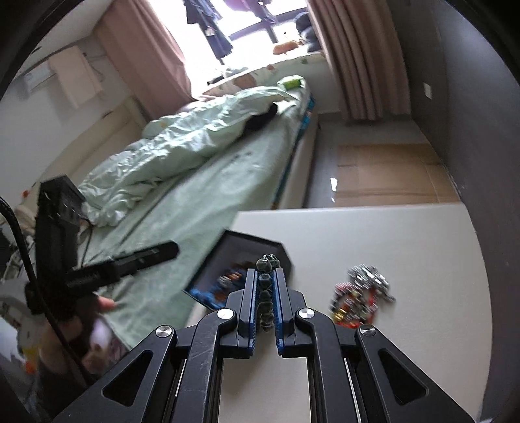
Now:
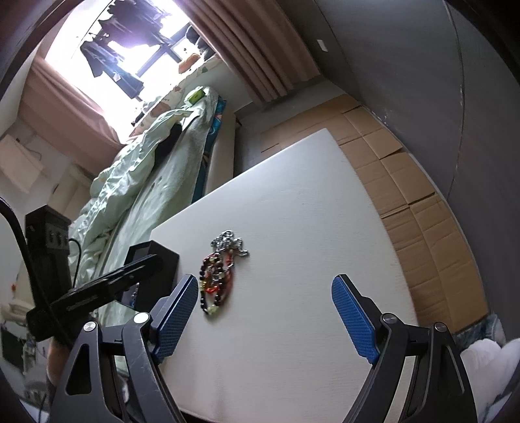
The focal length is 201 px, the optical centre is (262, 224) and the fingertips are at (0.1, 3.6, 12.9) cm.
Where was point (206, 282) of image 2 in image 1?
[341, 315]
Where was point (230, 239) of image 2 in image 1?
[379, 279]
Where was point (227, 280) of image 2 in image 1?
[368, 322]
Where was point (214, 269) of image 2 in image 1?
[352, 303]
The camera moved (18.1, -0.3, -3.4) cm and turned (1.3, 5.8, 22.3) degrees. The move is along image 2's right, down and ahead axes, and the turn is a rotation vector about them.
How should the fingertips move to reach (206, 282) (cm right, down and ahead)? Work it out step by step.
Match in image 1: (341, 315)
Lens distortion: too large to triangulate
Depth ≈ 25.0 cm
Right of the camera ≈ -7.4 cm
Down from the camera ≈ 7.6 cm
From the fingertips = (right, down, depth) − fingertips = (-7.4, 7.6, 25.0) − (0.1, 3.6, 12.9) = (-7.5, 4.0, 12.1) cm
Would closing now pinch that exact spot? no
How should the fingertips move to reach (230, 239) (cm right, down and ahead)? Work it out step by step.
Match in image 1: (379, 279)
Lens distortion: too large to triangulate
Depth ≈ 26.3 cm
Right of the camera = (x − centre x) × depth / focal length = (230 − 262) × 26.3 / 201 = -4.2 cm
Down from the camera = (y − centre y) × depth / focal length = (239 − 224) × 26.3 / 201 = 2.0 cm
From the fingertips = (right, down, depth) − fingertips = (-4.2, 2.0, 26.3) − (0.1, 3.6, 12.9) = (-4.3, -1.6, 13.4) cm
Would closing now pinch that exact spot? no
